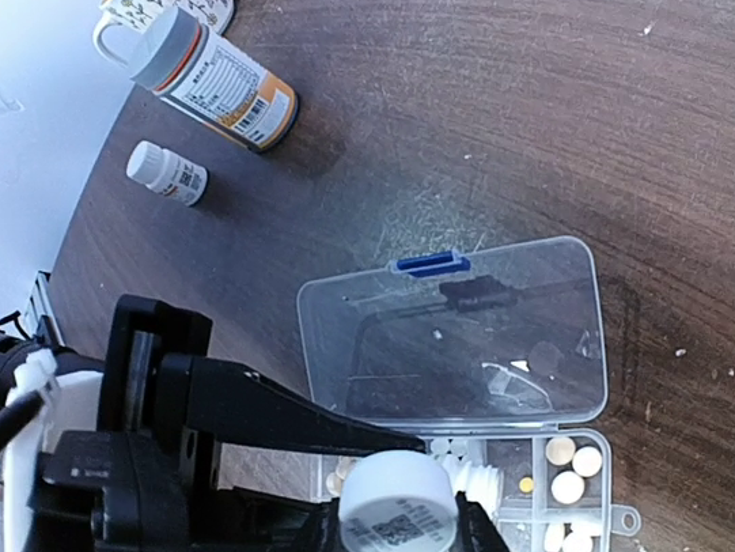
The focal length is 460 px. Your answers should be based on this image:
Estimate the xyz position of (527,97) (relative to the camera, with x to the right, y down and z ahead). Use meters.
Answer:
(0.076, -0.086, 0.201)

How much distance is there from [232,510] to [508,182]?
0.174 meters

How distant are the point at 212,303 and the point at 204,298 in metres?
0.012

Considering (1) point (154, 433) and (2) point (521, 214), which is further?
(2) point (521, 214)

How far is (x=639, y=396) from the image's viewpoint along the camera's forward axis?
0.145m

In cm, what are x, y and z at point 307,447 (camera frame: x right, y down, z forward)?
(-1.8, 5.1, 12.9)

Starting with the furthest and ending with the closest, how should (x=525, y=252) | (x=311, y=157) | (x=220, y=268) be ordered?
(x=220, y=268)
(x=311, y=157)
(x=525, y=252)

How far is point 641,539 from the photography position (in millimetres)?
128

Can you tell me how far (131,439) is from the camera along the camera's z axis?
0.071 metres

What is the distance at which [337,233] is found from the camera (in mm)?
248

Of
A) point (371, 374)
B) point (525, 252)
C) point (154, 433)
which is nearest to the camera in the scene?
point (154, 433)

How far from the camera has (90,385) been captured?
0.109m

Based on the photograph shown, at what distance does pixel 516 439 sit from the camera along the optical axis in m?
0.165

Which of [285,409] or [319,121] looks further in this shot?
[319,121]

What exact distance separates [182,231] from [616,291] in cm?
30.6

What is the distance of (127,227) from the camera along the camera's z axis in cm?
41.2

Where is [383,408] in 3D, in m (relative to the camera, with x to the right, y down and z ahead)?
(0.007, 0.060, 0.205)

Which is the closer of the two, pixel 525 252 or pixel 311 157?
pixel 525 252

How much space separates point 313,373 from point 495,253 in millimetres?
110

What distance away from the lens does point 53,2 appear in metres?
0.444

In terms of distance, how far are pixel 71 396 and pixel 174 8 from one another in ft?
0.735

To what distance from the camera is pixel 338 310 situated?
23.3 centimetres

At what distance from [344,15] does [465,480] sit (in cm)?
30.8
